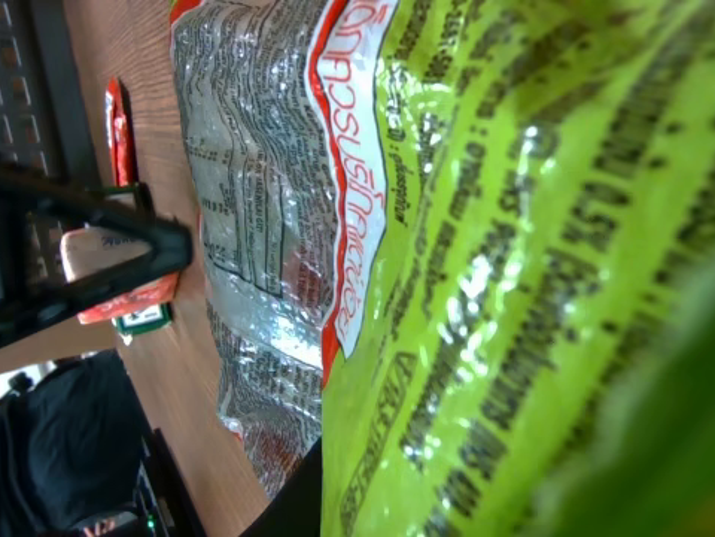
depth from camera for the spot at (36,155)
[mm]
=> 515
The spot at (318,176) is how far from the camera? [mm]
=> 86
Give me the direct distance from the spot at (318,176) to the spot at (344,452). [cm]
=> 5
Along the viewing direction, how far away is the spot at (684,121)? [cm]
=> 4
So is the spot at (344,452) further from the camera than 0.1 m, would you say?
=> No
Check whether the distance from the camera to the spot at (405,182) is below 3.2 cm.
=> No
